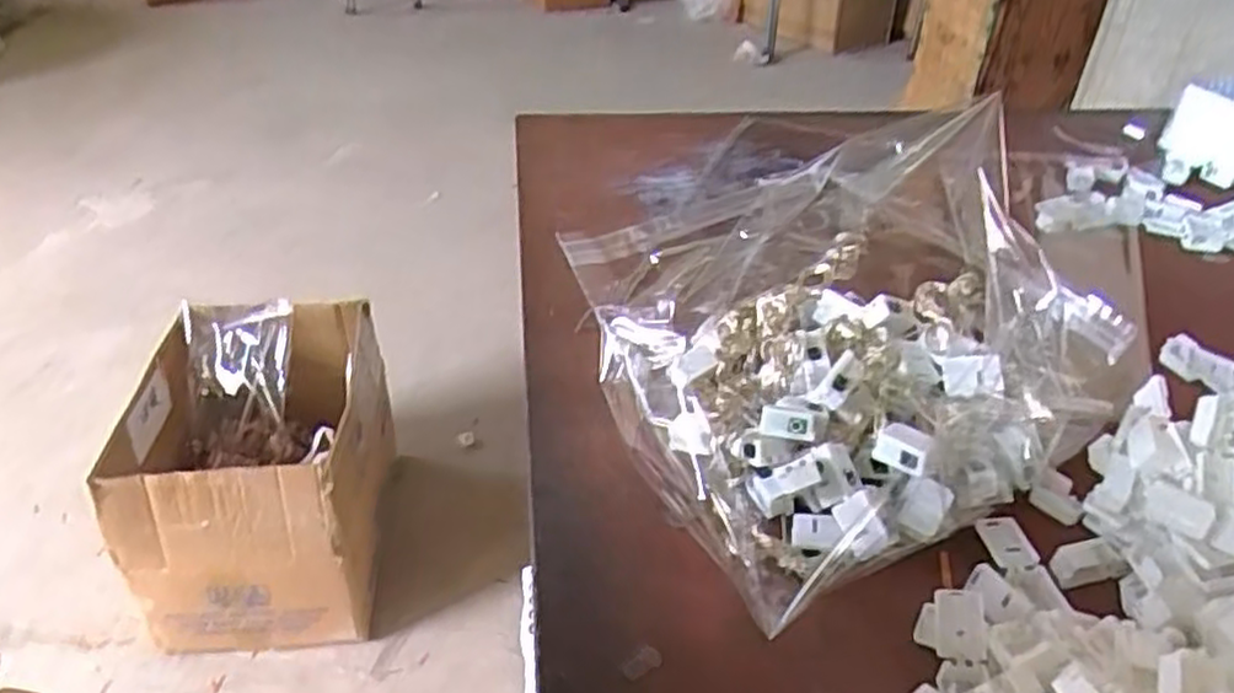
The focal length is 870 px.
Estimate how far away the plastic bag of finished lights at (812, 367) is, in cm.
43.6
